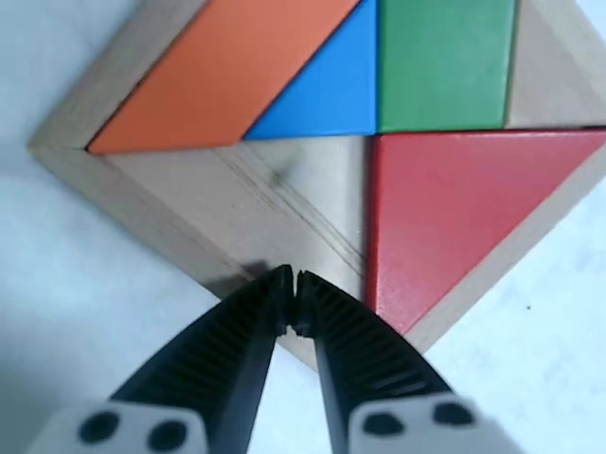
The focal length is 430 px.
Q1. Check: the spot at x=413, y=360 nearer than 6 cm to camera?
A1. no

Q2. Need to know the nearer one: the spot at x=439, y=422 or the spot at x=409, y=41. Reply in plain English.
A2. the spot at x=439, y=422

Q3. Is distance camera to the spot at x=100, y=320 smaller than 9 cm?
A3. no

